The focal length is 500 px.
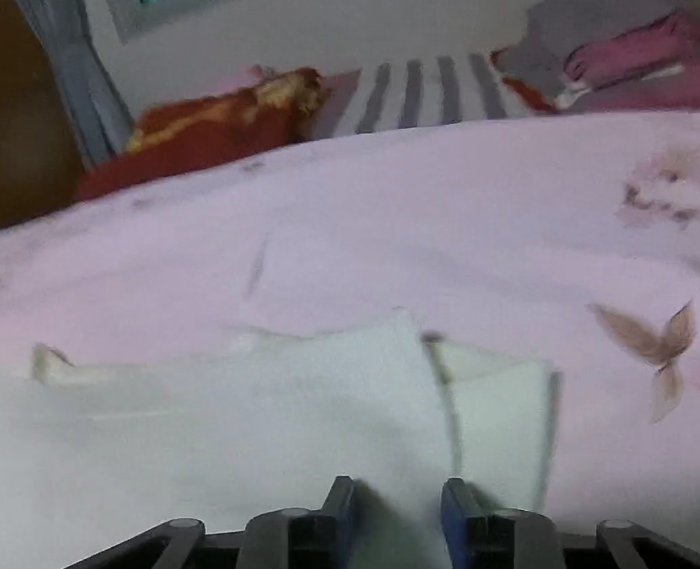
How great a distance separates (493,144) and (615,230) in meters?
0.12

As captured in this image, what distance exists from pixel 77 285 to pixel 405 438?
283 millimetres

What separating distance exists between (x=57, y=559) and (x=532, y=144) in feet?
1.17

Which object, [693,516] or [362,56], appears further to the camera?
[362,56]

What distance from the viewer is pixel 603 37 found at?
3.050ft

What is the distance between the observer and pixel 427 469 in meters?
0.15

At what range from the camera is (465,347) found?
19.5 cm

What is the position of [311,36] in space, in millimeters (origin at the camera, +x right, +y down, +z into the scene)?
(-144, -838, 1534)

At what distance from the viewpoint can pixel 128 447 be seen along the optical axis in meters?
0.19

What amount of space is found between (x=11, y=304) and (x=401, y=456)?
36.0 cm

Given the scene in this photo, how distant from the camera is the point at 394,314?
212 mm

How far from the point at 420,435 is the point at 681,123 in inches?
12.77

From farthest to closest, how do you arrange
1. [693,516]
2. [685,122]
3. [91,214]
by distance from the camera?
[91,214] > [685,122] > [693,516]

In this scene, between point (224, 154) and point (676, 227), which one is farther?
point (224, 154)

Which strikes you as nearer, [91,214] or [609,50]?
[91,214]

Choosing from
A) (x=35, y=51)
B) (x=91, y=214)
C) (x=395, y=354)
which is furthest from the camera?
(x=35, y=51)

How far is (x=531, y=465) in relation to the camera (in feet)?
0.49

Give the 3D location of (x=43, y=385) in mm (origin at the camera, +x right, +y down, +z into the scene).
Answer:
(-179, 49, 246)

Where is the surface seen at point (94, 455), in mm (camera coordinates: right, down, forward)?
(-115, 70, 192)

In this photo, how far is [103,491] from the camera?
17.5 centimetres

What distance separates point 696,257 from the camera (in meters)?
0.21

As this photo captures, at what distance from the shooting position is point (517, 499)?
0.470 ft

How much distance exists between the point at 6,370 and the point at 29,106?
1.93 meters
